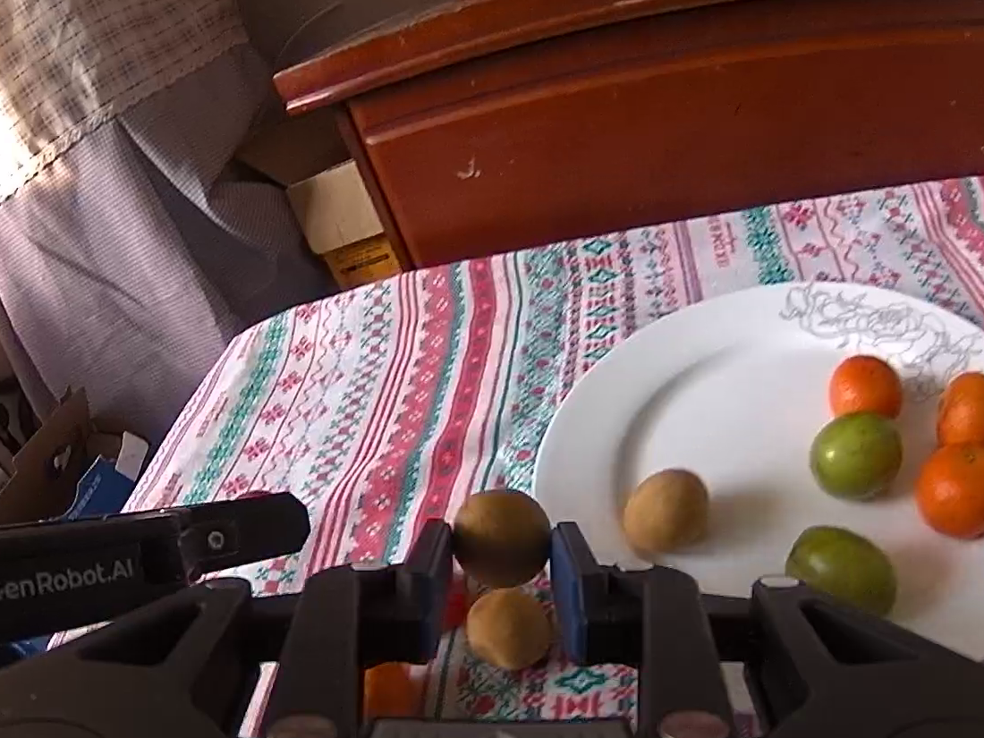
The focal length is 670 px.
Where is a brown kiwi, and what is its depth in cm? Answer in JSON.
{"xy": [500, 537], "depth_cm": 14.2}
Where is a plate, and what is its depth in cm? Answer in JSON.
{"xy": [685, 387], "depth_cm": 27.9}
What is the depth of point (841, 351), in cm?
26.5
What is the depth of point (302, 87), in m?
0.363
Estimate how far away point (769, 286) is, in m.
0.299
